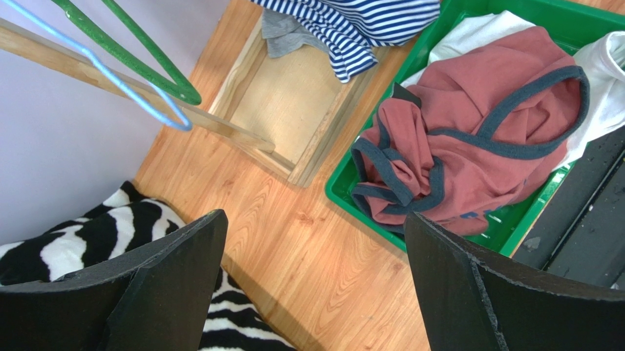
Relative to the camera, is the wooden tabletop @ <294, 281> nearer than the spot at pixel <132, 133>? Format: JSON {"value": true}
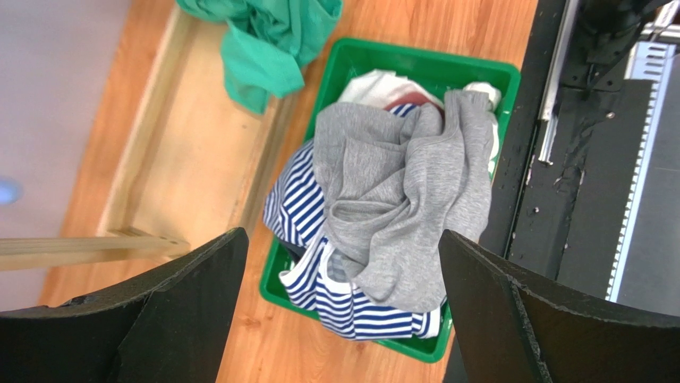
Relative to the camera, is the green bin @ <415, 68> nearer than the spot at pixel <213, 57>? Format: JSON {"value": true}
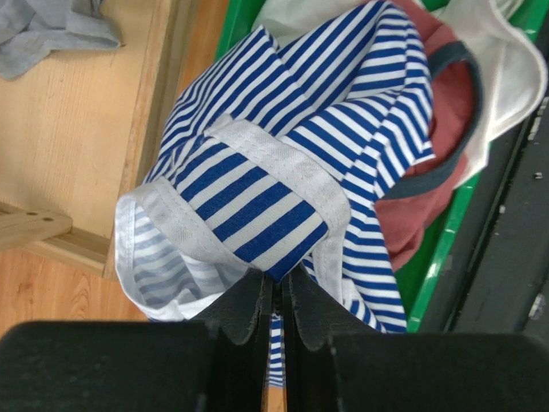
Relative to the camera, is the striped cloth @ <287, 180> nearer than the spot at pixel <458, 23>? Format: JSON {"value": true}
